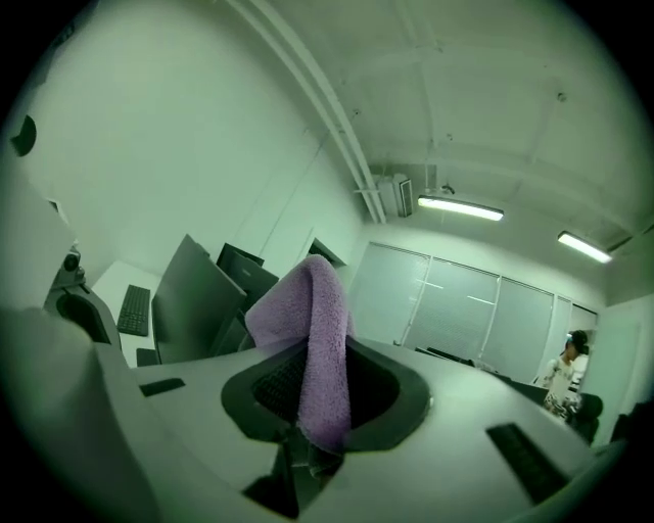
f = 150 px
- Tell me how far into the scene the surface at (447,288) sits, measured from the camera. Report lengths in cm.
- 207.3 cm.
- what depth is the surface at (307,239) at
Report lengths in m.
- 2.025 m.
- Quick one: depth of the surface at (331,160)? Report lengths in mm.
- 1997 mm.
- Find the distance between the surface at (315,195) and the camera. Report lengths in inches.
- 76.4 in.
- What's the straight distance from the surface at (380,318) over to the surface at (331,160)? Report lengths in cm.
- 259.3 cm.
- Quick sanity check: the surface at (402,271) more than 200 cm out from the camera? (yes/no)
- Yes.
